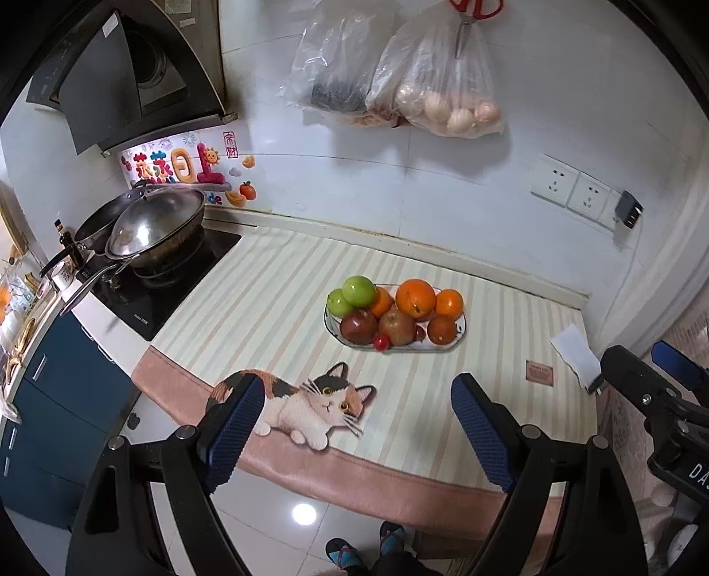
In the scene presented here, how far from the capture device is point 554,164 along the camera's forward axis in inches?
14.53

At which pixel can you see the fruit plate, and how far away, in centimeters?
(448, 348), 47.3 centimeters

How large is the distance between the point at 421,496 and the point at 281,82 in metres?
0.81

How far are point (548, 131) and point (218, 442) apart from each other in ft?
1.94

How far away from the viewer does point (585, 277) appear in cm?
50.3

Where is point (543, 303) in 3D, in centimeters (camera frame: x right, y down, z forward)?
(47.9, 0.6, 57.6)

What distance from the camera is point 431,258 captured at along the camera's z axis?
2.125 ft

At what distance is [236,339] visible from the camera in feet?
1.66

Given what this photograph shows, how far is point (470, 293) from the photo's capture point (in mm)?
594

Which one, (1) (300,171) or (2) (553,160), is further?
(1) (300,171)

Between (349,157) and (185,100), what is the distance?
431 millimetres

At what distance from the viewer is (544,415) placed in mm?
392

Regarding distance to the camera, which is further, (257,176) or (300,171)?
(257,176)

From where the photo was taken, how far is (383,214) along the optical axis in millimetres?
619

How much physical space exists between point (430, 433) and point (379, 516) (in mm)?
160

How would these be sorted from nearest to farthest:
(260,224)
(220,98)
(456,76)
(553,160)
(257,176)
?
(456,76), (553,160), (220,98), (257,176), (260,224)

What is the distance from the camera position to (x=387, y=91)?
1.043ft

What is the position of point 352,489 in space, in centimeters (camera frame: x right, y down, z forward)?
(-0.6, 28.0, 33.4)
